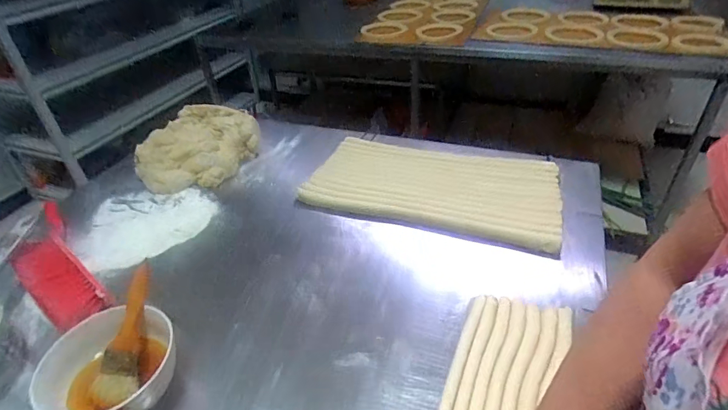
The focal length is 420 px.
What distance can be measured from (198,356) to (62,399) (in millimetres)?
156

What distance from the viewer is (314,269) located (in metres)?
0.701

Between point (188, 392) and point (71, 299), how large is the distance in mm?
227

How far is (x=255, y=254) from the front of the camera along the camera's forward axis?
718mm

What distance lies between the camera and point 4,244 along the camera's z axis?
2.167 ft

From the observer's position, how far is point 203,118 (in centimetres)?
101.9

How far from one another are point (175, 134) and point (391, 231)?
1.757ft

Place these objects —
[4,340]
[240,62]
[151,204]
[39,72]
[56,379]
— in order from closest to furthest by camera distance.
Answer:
[56,379], [4,340], [151,204], [39,72], [240,62]

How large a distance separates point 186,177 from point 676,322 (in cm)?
88.2

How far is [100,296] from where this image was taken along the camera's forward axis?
2.078 ft

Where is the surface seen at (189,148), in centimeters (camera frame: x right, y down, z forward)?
(-38.1, -12.4, 92.9)

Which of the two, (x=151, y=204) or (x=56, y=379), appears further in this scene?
(x=151, y=204)

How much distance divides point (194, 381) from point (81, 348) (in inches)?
5.72

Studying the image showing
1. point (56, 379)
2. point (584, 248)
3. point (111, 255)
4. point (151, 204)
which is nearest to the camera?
point (56, 379)

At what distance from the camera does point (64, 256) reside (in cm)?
69.3

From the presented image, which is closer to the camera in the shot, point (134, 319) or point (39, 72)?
point (134, 319)

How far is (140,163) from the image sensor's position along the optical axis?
935 mm

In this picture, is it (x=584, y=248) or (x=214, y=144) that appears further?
(x=214, y=144)

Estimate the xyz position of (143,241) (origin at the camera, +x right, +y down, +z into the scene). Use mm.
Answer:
(-405, 67, 779)

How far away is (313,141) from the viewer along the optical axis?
101.3cm

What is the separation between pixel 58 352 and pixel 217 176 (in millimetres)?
483

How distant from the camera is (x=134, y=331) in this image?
53.6 centimetres

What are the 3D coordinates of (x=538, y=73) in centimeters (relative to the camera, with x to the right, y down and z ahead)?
(24.3, -18.3, 59.4)
